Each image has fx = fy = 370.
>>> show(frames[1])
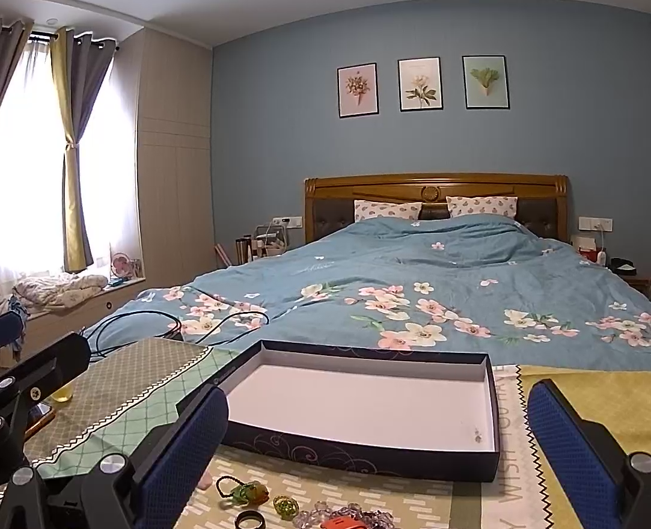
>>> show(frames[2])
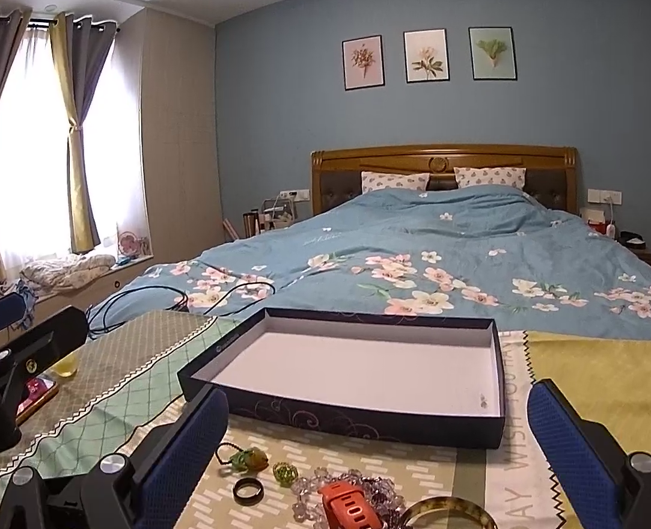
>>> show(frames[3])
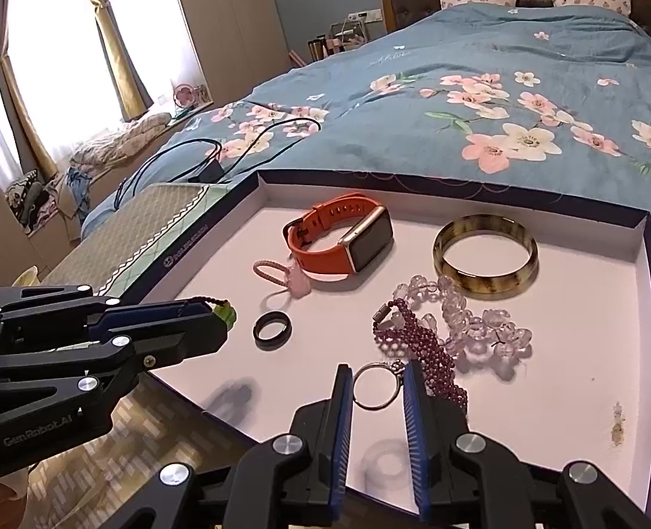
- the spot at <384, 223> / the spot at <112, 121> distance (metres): 2.64
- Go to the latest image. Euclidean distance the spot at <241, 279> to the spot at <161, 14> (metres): 2.66
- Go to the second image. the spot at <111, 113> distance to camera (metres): 2.35
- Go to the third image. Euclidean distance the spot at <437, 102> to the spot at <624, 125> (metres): 0.39
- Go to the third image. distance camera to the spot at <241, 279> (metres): 0.25
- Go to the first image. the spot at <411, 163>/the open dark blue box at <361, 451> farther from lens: spot at <411, 163>
